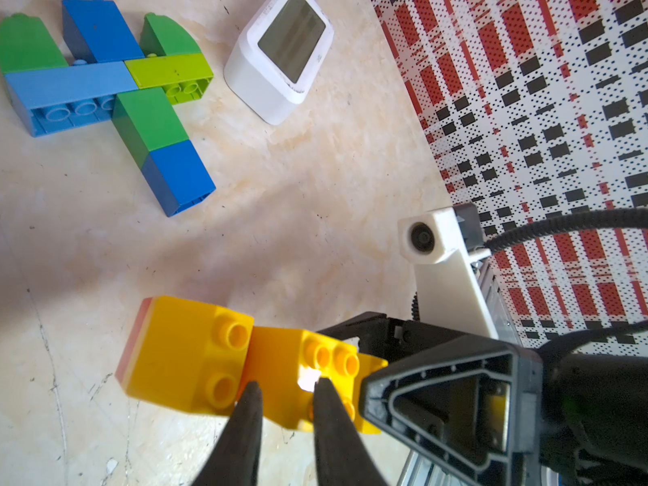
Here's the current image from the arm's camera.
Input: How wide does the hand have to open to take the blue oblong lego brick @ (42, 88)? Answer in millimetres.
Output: 20 mm
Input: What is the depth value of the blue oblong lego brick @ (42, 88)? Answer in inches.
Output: 6.0 in
